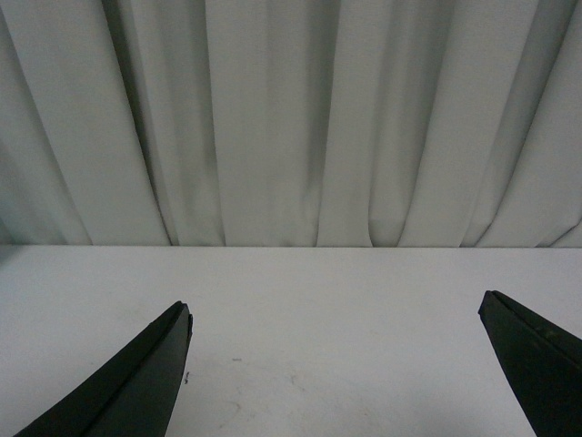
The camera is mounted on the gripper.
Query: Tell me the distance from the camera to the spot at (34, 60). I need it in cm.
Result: The range from the camera to the spot at (34, 60) is 41.0 cm.
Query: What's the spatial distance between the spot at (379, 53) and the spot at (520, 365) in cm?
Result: Straight-line distance, the spot at (379, 53) to the spot at (520, 365): 36.8 cm.
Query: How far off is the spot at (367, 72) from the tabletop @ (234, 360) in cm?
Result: Taking depth into account, the tabletop @ (234, 360) and the spot at (367, 72) are 34.8 cm apart.
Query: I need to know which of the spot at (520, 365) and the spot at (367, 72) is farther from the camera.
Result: Of the spot at (520, 365) and the spot at (367, 72), the camera is farther from the spot at (367, 72).
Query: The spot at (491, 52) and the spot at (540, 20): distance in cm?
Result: The distance from the spot at (491, 52) to the spot at (540, 20) is 6.9 cm.
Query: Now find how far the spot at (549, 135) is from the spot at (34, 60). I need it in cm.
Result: The Euclidean distance from the spot at (34, 60) to the spot at (549, 135) measures 62.0 cm.
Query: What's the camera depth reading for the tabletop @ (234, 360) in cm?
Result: In this image, the depth of the tabletop @ (234, 360) is roughly 39.8 cm.
